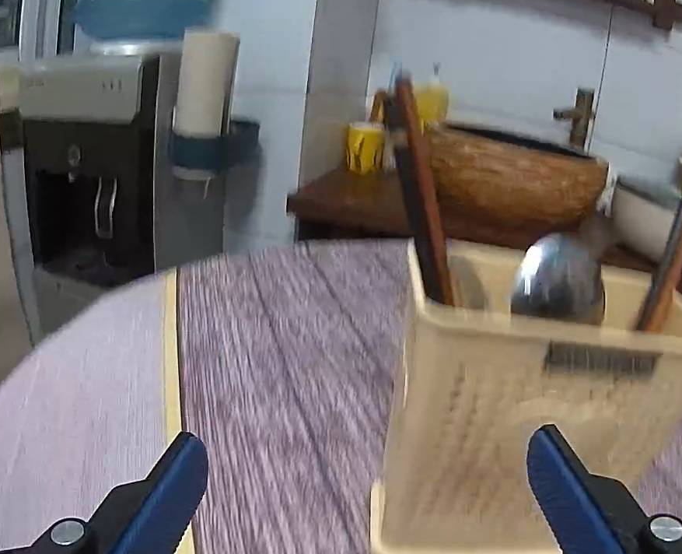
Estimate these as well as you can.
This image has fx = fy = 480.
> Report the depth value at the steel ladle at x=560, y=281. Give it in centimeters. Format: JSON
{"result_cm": 16.0}
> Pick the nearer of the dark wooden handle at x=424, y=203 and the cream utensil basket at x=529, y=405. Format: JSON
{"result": "cream utensil basket"}
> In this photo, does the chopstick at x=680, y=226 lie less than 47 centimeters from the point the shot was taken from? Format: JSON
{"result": true}
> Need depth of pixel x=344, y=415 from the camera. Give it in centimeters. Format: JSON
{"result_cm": 32.7}
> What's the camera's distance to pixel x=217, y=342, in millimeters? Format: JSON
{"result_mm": 386}
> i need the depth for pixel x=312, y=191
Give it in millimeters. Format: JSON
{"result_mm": 900}
